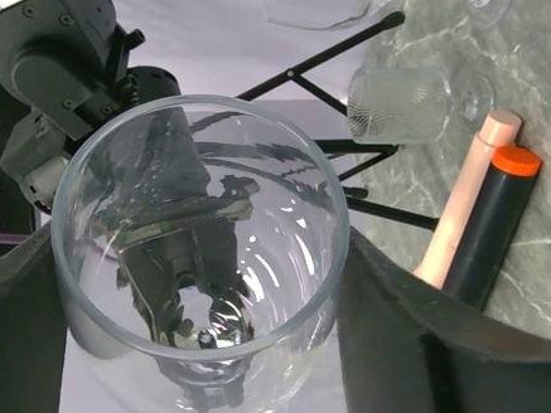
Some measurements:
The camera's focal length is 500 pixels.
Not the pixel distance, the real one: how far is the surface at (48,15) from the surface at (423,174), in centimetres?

45.9 cm

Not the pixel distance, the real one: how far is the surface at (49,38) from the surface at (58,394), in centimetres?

19.0 cm

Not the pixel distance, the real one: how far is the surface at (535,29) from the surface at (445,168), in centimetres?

17.6 cm

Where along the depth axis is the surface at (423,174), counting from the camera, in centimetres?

58.5 cm

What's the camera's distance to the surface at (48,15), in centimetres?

22.5 cm

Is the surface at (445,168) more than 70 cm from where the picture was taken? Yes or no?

No

